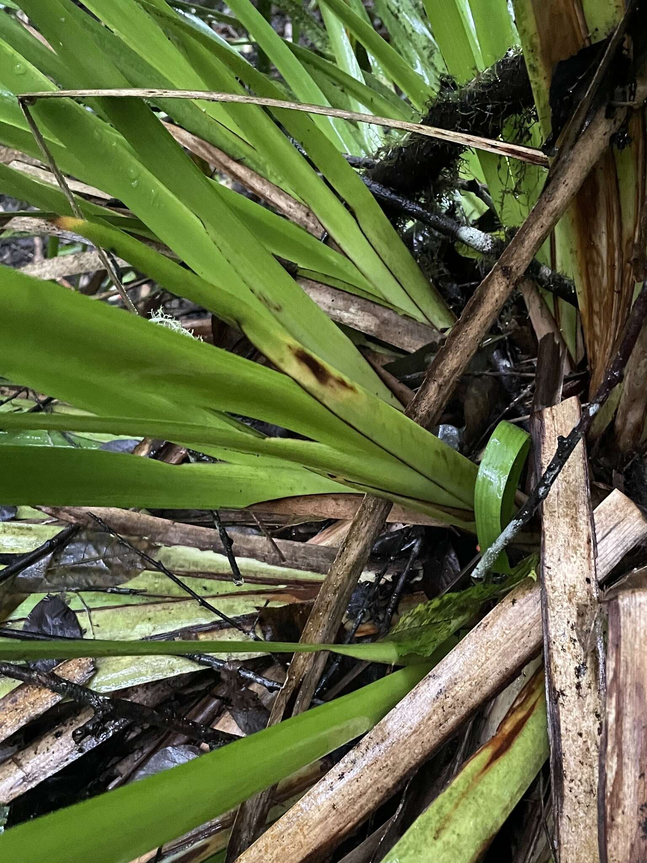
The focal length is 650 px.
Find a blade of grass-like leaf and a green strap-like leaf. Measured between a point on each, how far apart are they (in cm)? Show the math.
Blade of grass-like leaf: pixel (307, 109), depth ≈ 45.5 cm
Green strap-like leaf: pixel (498, 485), depth ≈ 52.1 cm
Gap in the image plane ≈ 31.1 cm
Depth gap = 52.1 − 45.5 = 6.6 cm
Straight-line distance = √(gap in the image plane² + depth gap²) = √(31.1² + 6.6²) = 31.8 cm
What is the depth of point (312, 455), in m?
0.483
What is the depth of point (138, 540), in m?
0.716
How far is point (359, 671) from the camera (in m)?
0.582
